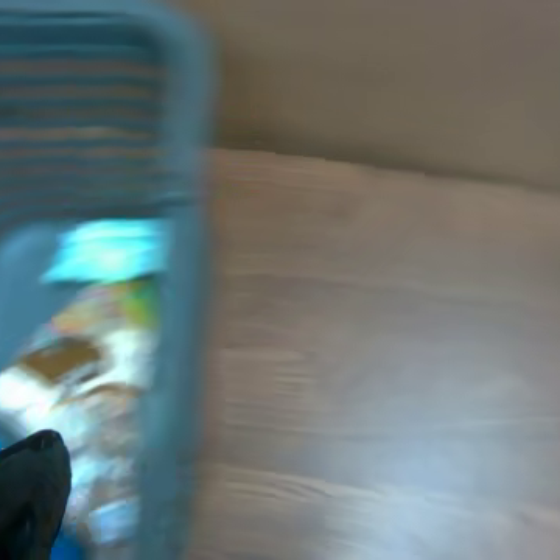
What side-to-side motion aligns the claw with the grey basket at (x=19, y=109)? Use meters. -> Left by 0.255 m.
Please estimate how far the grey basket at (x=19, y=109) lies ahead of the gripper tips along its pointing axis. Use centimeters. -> 36.3 cm.
